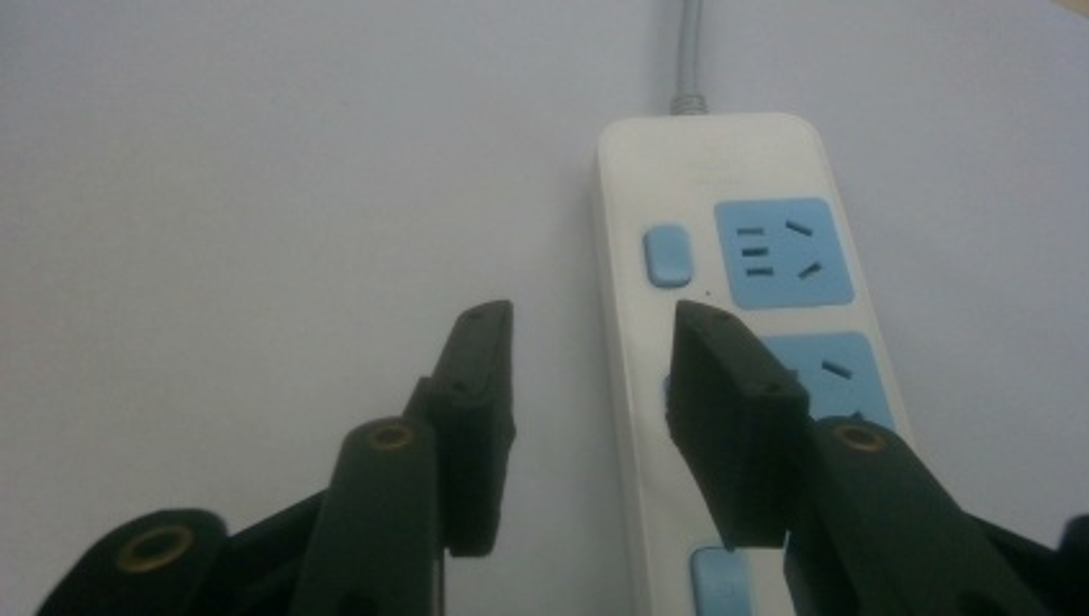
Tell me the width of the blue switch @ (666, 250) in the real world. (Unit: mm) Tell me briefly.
The width of the blue switch @ (666, 250) is 12 millimeters.
